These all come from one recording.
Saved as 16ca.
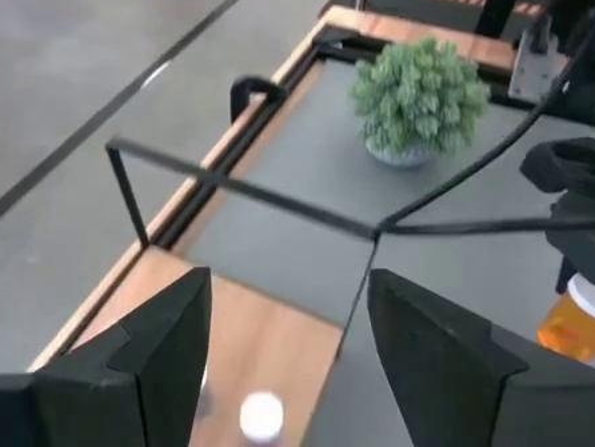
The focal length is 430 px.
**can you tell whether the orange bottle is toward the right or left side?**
right

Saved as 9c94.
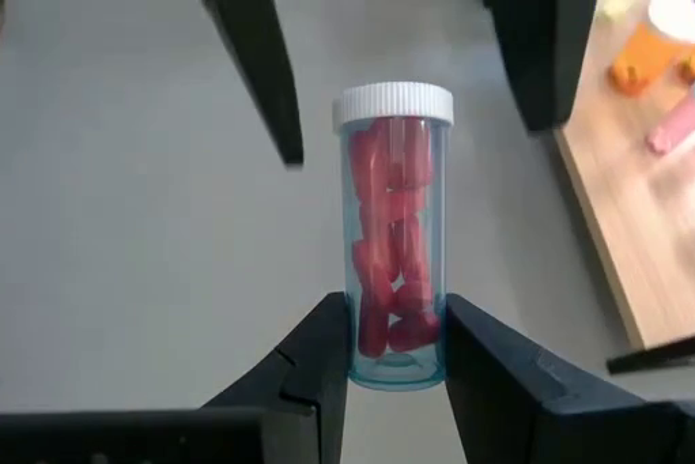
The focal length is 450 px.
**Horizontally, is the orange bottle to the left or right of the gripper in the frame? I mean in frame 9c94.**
right

